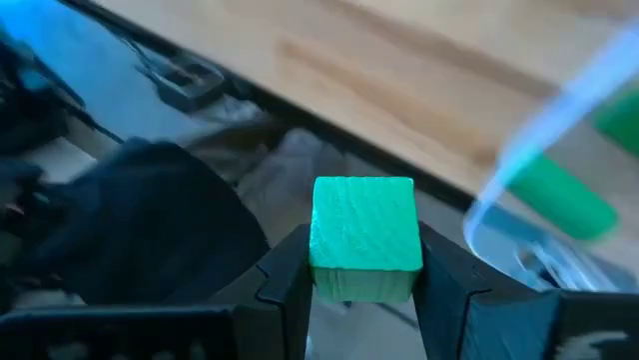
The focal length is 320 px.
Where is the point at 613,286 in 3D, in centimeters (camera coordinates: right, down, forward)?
(19.9, 7.3, 22.4)

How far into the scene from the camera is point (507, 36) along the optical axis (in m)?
0.187

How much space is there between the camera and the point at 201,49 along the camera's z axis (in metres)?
0.304

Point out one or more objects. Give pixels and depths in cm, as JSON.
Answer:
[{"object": "green cube", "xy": [364, 237], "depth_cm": 8.6}]

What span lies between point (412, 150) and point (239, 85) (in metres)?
0.168

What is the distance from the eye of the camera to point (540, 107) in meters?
0.198

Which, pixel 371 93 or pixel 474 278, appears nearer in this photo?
pixel 474 278

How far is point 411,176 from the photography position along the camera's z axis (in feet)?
0.884

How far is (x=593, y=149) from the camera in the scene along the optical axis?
19.4 centimetres

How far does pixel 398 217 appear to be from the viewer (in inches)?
3.51

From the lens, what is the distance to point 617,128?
18.3cm

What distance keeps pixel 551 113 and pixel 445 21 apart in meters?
0.085

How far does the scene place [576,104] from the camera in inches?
7.37

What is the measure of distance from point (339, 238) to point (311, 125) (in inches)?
8.46

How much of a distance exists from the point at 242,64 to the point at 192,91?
50 millimetres

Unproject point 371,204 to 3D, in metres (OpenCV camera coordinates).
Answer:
(0.013, 0.006, 0.091)

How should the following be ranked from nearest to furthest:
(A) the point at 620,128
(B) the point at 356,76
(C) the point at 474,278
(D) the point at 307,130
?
(C) the point at 474,278, (A) the point at 620,128, (B) the point at 356,76, (D) the point at 307,130

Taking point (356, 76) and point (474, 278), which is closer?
point (474, 278)
